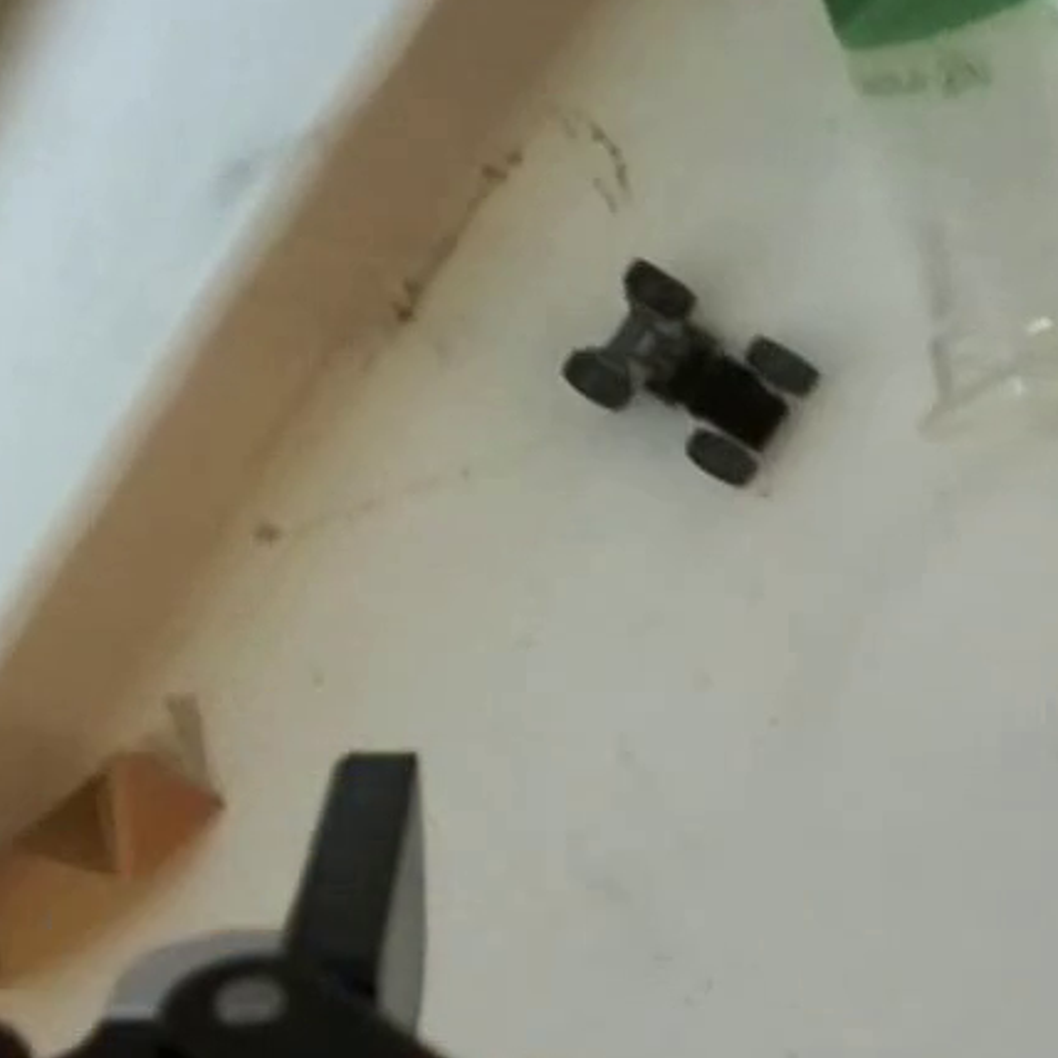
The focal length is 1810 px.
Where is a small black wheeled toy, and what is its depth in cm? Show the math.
Pixel: (658, 359)
Opposite edges: (618, 329), (777, 429)
Size in the image = √((777 − 618)² + (429 − 329)²) = 188 px
Physical size ≈ 3.2 cm
Distance from the camera = focal length × physical size ÷ size in the image = 1810 × 3.2 ÷ 188 = 30.8 cm
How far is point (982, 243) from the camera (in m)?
0.314
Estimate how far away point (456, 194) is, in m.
0.324
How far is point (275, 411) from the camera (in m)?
0.336
